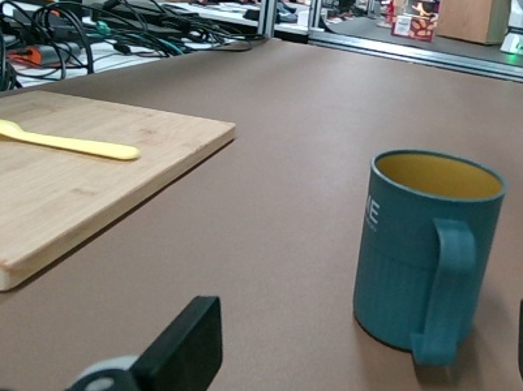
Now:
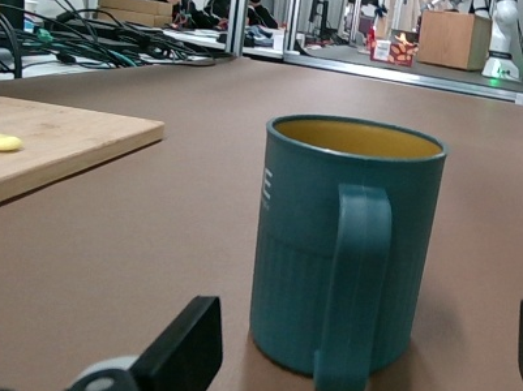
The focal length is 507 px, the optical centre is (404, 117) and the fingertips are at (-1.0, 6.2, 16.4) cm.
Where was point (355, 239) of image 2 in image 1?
[451, 262]
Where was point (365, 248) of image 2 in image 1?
[458, 269]
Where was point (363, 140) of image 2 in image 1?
[445, 178]
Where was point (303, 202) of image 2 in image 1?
[405, 229]
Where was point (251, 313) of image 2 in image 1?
[354, 302]
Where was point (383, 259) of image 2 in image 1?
[470, 276]
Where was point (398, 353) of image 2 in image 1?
[466, 334]
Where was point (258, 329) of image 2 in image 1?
[362, 314]
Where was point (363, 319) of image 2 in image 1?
[453, 315]
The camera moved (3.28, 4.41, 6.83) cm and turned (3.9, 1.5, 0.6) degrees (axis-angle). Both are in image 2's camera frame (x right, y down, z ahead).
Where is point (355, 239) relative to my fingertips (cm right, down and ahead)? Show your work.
Match in image 1: (451, 262)
Lens distortion: small
With the camera's turn undone = (451, 262) rotated by (-3.9, -1.5, -0.6) degrees = (440, 299)
Shift in x = 440 - 355 = 85 px
Pixels from centre = 440 - 404 = 36 px
Depth = (focal length · move right - pixels from centre · move ahead) / shift = (507 · 3.28 - 36 · 6.83) / 85 = (1662.96 - 245.88) / 85 = 1417.08 / 85 = 16.7 cm
Right of the camera = (x - centre x) · depth / focal length = (355 - 404) · 16.7 / 507 = -1.6 cm
Down from the camera = (y - centre y) · depth / focal length = (239 - 117) · 16.7 / 507 = 4.0 cm
From the fingertips = (right, down, depth) - fingertips = (-1.6, 4.0, 16.7) - (-1.0, 6.2, 16.4) = (-0.6, -2.2, 0.3) cm
Would the fingertips close on that exact spot? no
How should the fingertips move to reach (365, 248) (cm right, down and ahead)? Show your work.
Match in image 1: (458, 269)
Lens distortion: small
With the camera's turn undone = (458, 269) rotated by (-3.9, -1.5, -0.6) degrees = (448, 306)
Shift in x = 448 - 365 = 83 px
Pixels from centre = 448 - 404 = 44 px
Depth = (focal length · move right - pixels from centre · move ahead) / shift = (507 · 3.28 - 44 · 6.83) / 83 = (1662.96 - 300.52) / 83 = 1362.44 / 83 = 16.4 cm
Right of the camera = (x - centre x) · depth / focal length = (365 - 404) · 16.4 / 507 = -1.3 cm
Down from the camera = (y - centre y) · depth / focal length = (248 - 117) · 16.4 / 507 = 4.2 cm
From the fingertips = (right, down, depth) - fingertips = (-1.3, 4.2, 16.4) - (-1.0, 6.2, 16.4) = (-0.3, -2.0, 0.0) cm
Would the fingertips close on that exact spot? no
